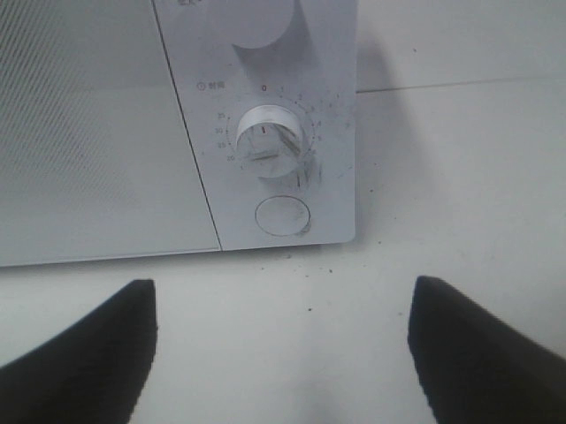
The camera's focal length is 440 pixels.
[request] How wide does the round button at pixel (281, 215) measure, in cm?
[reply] 3.5 cm
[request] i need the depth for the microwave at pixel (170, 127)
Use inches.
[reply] 9.7 in
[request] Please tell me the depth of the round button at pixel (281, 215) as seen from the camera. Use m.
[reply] 0.287 m
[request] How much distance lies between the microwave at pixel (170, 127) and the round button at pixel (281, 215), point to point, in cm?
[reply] 9.0 cm
